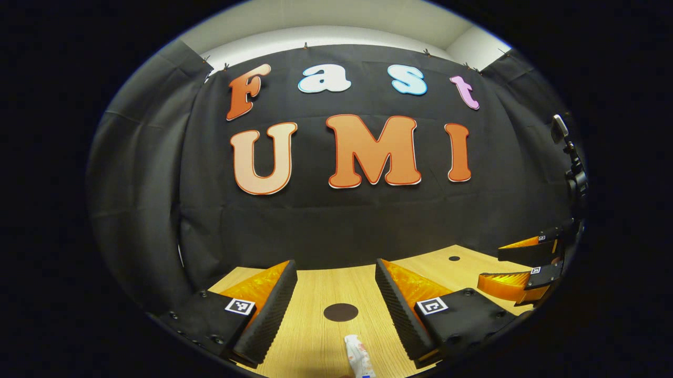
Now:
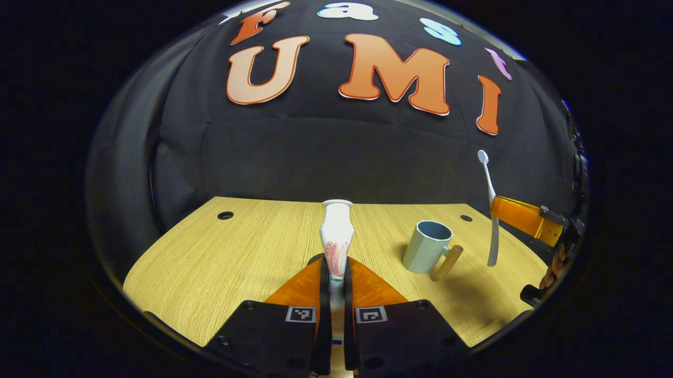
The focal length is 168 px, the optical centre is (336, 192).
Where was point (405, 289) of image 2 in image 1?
hidden
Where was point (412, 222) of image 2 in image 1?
hidden
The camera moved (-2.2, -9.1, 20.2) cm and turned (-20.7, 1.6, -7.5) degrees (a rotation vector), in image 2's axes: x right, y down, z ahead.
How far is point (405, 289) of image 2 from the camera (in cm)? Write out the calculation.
Match in image 1: hidden, so can't triangulate
Estimated depth ≈ 26.5 cm
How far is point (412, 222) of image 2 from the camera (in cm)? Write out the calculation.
Match in image 1: hidden, so can't triangulate
Estimated depth ≈ 52.4 cm
